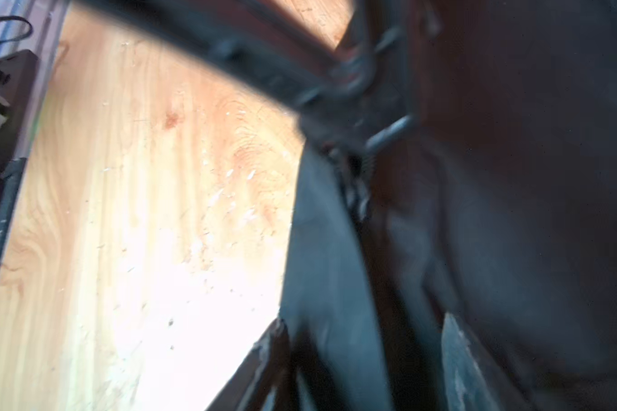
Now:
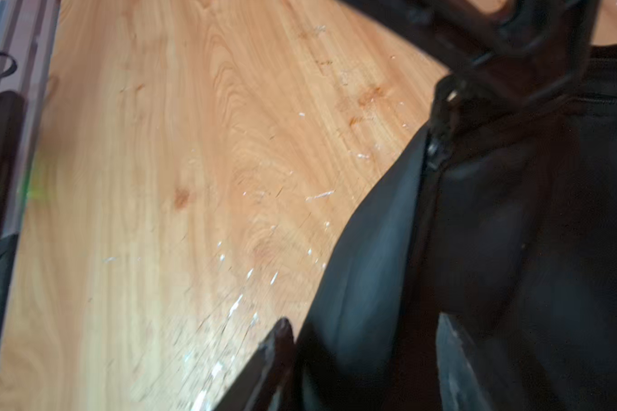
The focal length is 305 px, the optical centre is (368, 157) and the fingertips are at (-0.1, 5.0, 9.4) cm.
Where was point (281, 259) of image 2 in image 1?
[259, 160]
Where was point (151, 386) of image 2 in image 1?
[138, 262]
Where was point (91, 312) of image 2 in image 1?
[87, 209]
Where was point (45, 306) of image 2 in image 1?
[47, 207]
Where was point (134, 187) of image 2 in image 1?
[130, 114]
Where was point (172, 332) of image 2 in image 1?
[158, 220]
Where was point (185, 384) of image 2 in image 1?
[168, 260]
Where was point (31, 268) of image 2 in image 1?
[36, 181]
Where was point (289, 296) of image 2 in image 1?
[264, 187]
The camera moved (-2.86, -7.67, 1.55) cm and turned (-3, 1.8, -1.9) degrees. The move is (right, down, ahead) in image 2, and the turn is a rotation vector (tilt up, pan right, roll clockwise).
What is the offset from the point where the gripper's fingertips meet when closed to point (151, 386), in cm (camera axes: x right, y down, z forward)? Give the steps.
Match in image 1: (138, 262)
Lens distortion: small
Corrected for the turn = (138, 262) rotated by (3, -1.8, 1.9) degrees = (123, 239)
Shift in y = 239 - 386 = -147 px
Pixels from centre = 239 - 157 = 82 px
Depth = (focal length × move down - pixels from centre × move ahead) / shift = (305 × (-7.67) - 82 × 1.55) / (-147) = (-2339.35 - 127.1) / (-147) = -2466.45 / (-147) = 16.8 cm
Right of the camera ≈ -11.9 cm
Down from the camera ≈ 11.8 cm
From the fingertips = (right, down, depth) - fingertips = (-11.9, 11.8, 16.8) - (-0.1, 5.0, 9.4) = (-11.8, 6.8, 7.4) cm
Between the fingers? no
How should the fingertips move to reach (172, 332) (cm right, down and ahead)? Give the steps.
Match in image 1: (158, 220)
Lens distortion: small
Corrected for the turn = (158, 220) rotated by (3, -1.8, 1.9) degrees = (144, 198)
Shift in y = 198 - 332 = -134 px
Pixels from centre = 198 - 157 = 41 px
Depth = (focal length × move down - pixels from centre × move ahead) / shift = (305 × (-7.67) - 41 × 1.55) / (-134) = (-2339.35 - 63.55) / (-134) = -2402.9 / (-134) = 17.9 cm
Right of the camera ≈ -11.5 cm
Down from the camera ≈ 9.6 cm
From the fingertips = (right, down, depth) - fingertips = (-11.5, 9.6, 17.9) - (-0.1, 5.0, 9.4) = (-11.4, 4.6, 8.5) cm
Between the fingers? no
